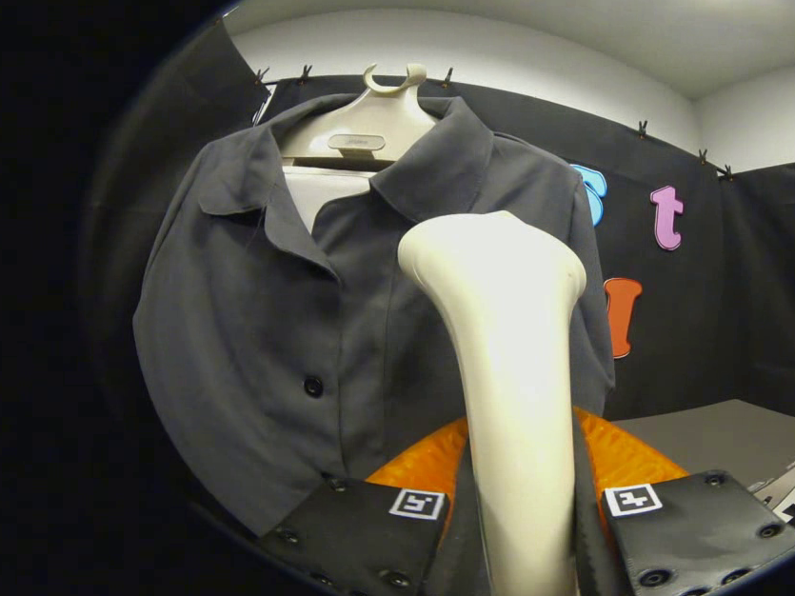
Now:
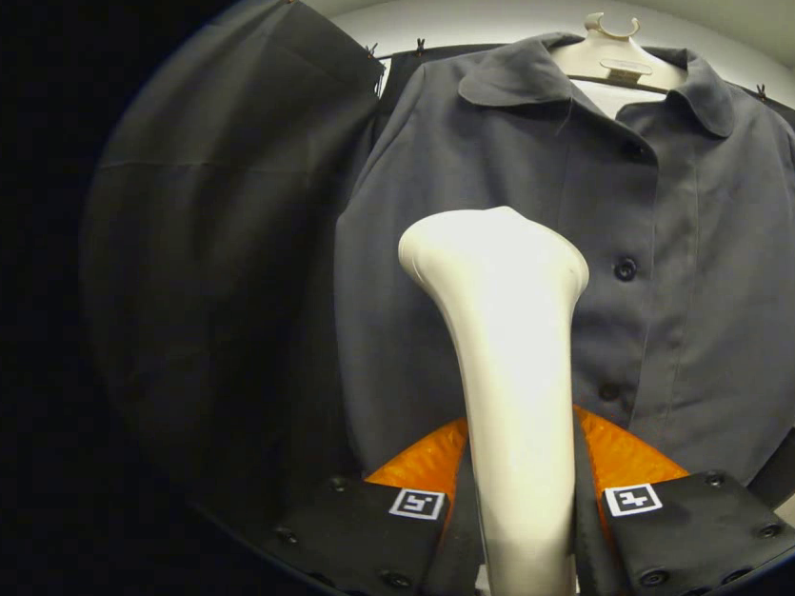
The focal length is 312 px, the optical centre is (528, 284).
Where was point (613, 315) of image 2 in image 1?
[296, 427]
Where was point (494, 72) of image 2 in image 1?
[234, 166]
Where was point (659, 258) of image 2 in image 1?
[329, 379]
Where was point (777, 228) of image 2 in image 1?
hidden
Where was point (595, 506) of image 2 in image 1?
on the gripper
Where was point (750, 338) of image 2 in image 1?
hidden
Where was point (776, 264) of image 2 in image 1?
hidden
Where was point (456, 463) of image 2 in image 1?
on the gripper
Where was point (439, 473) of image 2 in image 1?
on the gripper
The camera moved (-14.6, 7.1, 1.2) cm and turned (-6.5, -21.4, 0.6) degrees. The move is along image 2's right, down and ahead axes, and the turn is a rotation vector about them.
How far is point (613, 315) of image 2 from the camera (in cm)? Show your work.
Same point in image 1: (296, 427)
Lens distortion: too large to triangulate
Estimated depth ≈ 19.4 cm
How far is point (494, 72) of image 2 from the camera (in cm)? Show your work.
Same point in image 1: (234, 166)
Lens distortion: too large to triangulate
Estimated depth ≈ 19.7 cm
